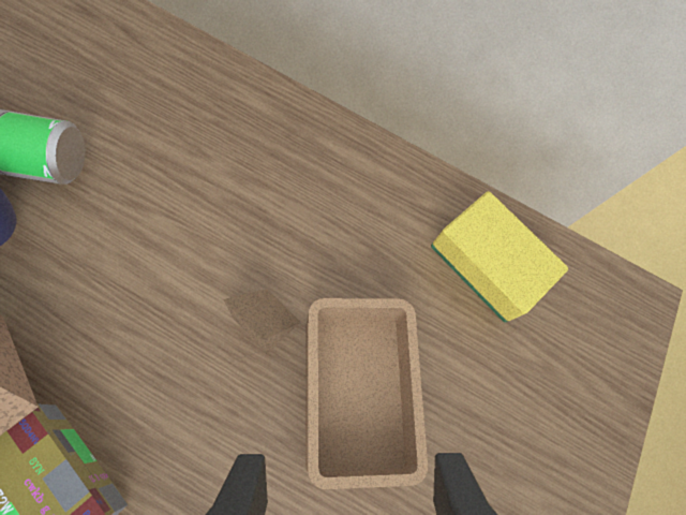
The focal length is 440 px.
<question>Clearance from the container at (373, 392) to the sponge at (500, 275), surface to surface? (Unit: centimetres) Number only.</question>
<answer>7.0</answer>
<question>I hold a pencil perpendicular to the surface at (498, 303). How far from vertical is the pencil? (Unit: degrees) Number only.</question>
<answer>90</answer>
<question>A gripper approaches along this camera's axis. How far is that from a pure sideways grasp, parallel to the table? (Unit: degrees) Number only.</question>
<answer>69</answer>
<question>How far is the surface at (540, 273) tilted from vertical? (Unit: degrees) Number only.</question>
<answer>90</answer>
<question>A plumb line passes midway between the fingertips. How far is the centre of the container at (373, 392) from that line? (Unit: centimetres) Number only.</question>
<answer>5.4</answer>
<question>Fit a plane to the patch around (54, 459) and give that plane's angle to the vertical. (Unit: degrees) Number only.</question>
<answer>90</answer>
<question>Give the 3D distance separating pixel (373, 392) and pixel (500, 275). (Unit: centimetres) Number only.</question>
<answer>14.3</answer>
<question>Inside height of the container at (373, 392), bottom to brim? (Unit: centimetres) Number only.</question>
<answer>3.6</answer>
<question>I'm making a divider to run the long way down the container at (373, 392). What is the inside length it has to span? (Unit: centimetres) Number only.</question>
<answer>11.8</answer>
